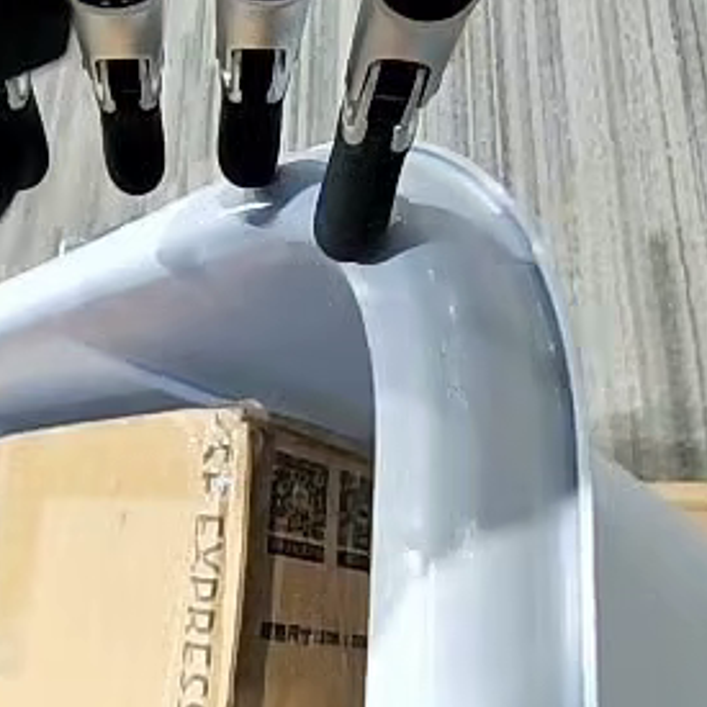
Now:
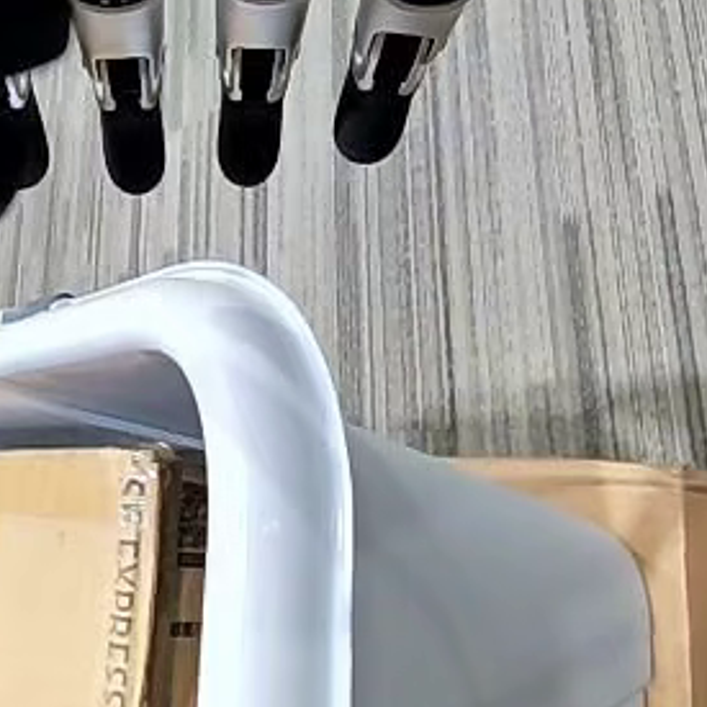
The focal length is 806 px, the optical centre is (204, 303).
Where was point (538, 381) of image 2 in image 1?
[624, 410]
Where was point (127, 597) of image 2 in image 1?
[209, 585]
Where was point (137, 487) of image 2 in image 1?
[223, 451]
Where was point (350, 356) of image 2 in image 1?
hidden
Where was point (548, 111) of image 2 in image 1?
[632, 125]
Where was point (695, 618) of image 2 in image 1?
out of view
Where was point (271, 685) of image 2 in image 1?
[491, 658]
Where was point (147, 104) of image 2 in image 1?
on the gripper
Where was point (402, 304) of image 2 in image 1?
hidden
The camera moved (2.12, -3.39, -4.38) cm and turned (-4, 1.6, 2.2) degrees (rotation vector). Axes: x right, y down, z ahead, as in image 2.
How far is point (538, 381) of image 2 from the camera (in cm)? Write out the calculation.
Same point in image 1: (624, 410)
Lens distortion: small
Corrected for the turn = (624, 410) rotated by (4, -1.6, -2.2) degrees = (596, 337)
Parallax in x = 596 - 538 = 58 px
Pixels from centre = 596 - 204 = 392 px
Depth = (focal length * move right - pixels from centre * move ahead) / parallax = (806 * 2.12 - 392 * (-4.38)) / 58 = (1708.72 - (-1716.96)) / 58 = 3425.68 / 58 = 59.1 cm
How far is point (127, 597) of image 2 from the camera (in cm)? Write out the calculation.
Same point in image 1: (209, 585)
Lens distortion: small
Corrected for the turn = (209, 585) rotated by (4, -1.6, -2.2) degrees = (196, 523)
Parallax in y = 523 - 597 = -74 px
Pixels from centre = 523 - 303 = 220 px
Depth = (focal length * move down - pixels from centre * move ahead) / parallax = (806 * (-3.39) - 220 * (-4.38)) / (-74) = (-2732.34 - (-963.6)) / (-74) = -1768.74 / (-74) = 23.9 cm
